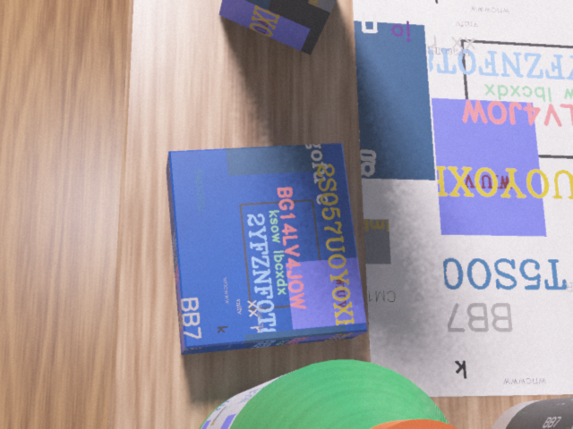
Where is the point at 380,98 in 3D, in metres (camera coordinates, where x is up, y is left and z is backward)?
(0.053, -0.044, -0.397)

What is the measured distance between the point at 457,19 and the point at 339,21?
59 millimetres

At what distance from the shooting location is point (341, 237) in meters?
0.349

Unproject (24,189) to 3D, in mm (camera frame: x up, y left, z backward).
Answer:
(31, 328, -1080)

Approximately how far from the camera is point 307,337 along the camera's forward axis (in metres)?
0.338

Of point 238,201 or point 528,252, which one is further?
point 528,252

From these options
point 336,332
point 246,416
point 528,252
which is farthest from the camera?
point 528,252

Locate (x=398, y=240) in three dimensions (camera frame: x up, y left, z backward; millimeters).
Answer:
(-12, -50, -381)

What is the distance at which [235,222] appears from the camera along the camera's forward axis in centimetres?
34.3

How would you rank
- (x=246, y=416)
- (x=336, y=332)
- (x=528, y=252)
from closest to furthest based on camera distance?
(x=246, y=416), (x=336, y=332), (x=528, y=252)

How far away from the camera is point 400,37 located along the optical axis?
0.407 m

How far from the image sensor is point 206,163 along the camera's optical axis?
0.347 m

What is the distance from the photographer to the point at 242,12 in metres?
0.383

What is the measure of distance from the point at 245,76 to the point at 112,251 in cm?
72.8

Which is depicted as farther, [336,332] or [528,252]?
[528,252]

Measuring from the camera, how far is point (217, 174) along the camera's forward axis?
0.347 meters

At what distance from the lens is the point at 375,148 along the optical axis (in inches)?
15.37

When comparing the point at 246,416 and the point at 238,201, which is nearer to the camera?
the point at 246,416

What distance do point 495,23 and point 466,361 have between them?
0.540ft

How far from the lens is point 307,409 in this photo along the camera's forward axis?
0.663 ft

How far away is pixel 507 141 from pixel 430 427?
0.261m

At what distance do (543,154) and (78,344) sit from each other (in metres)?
0.764

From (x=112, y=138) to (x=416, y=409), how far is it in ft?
3.148
